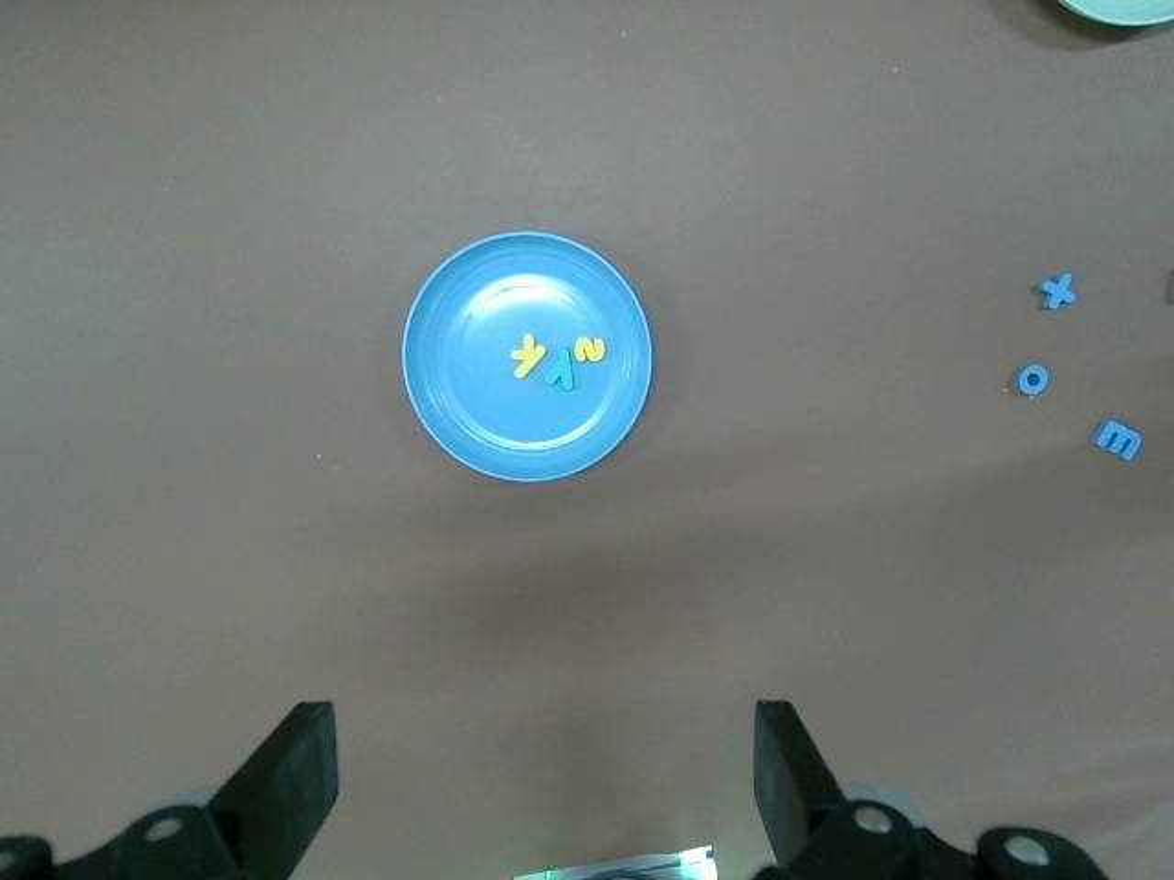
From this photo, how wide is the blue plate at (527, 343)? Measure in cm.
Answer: 19.8
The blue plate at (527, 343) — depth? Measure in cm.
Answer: 58.0
